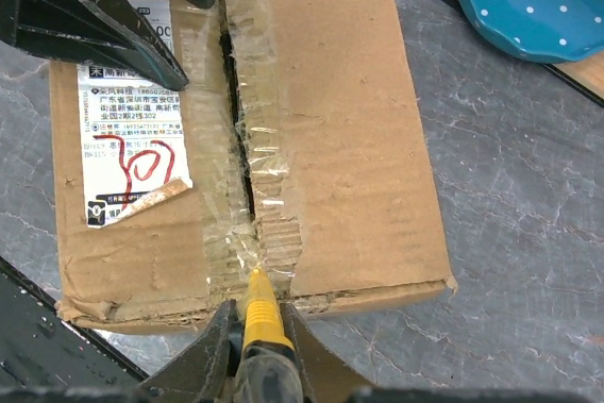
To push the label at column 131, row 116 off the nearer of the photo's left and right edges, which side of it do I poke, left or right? right
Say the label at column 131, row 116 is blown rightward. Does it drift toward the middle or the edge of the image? the middle
